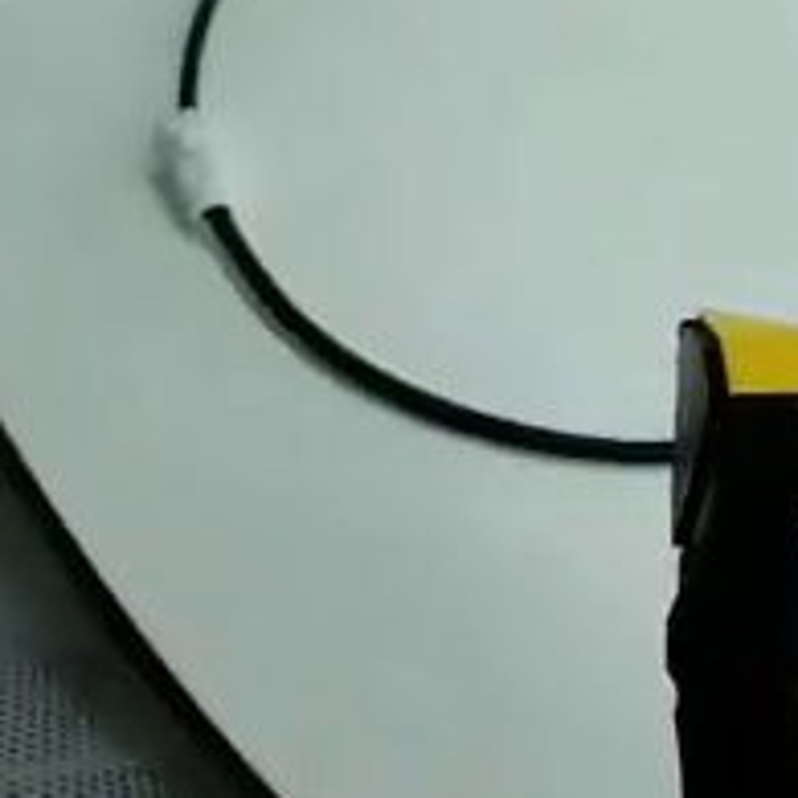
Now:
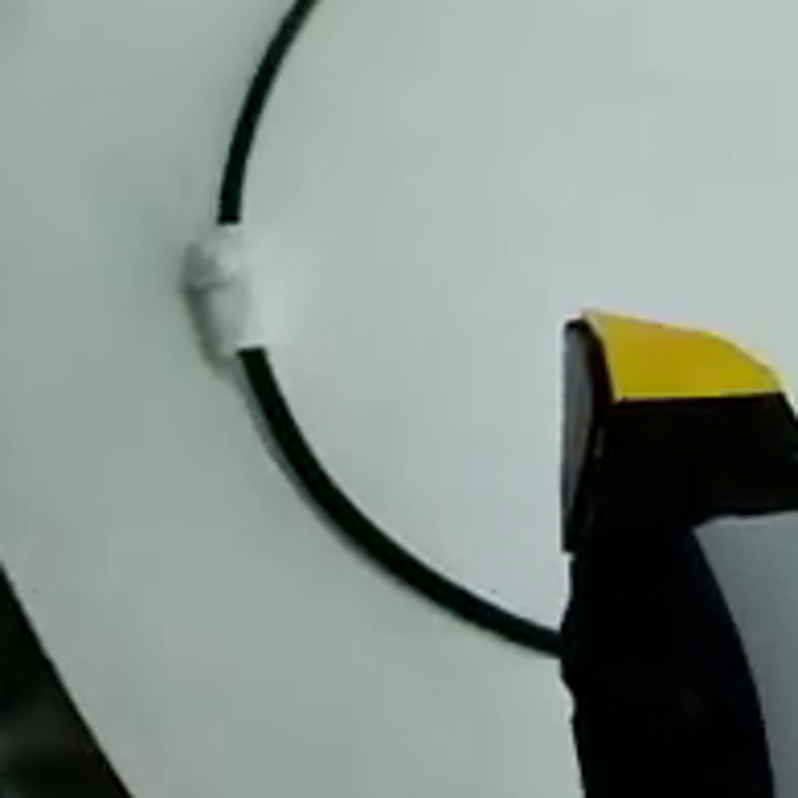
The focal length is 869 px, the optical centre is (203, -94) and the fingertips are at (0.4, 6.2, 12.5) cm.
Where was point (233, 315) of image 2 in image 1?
[196, 181]
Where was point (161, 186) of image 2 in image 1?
[125, 88]
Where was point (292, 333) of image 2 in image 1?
[252, 193]
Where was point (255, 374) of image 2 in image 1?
[221, 228]
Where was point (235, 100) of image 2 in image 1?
[186, 14]
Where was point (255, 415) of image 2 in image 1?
[224, 262]
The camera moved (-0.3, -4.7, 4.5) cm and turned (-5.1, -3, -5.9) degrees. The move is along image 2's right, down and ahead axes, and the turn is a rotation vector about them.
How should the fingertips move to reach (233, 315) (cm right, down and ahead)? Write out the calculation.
Match in image 1: (196, 181)
Lens distortion: too large to triangulate
Estimated depth: about 20.8 cm
Right of the camera: about 0.8 cm
Down from the camera: about 10.6 cm
From the fingertips = (right, down, depth) - fingertips = (0.8, 10.6, 20.8) - (0.4, 6.2, 12.5) = (0.4, 4.4, 8.3) cm
Between the fingers? no
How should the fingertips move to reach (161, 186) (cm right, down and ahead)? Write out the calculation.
Match in image 1: (125, 88)
Lens distortion: small
Without the rotation = (125, 88) rotated by (5.1, 3, 5.9) degrees = (157, 2)
Shift in y = 2 - 186 = -184 px
Pixels from centre = 2 - (-94) = 96 px
Depth = (focal length * move down - pixels from centre * move ahead) / shift = (869 * (-4.7) - 96 * 4.5) / (-184) = (-4084.3 - 432) / (-184) = -4516.3 / (-184) = 24.5 cm
Right of the camera: about -1.2 cm
Down from the camera: about 8.2 cm
From the fingertips = (right, down, depth) - fingertips = (-1.2, 8.2, 24.5) - (0.4, 6.2, 12.5) = (-1.6, 2.0, 12.0) cm
Between the fingers? no
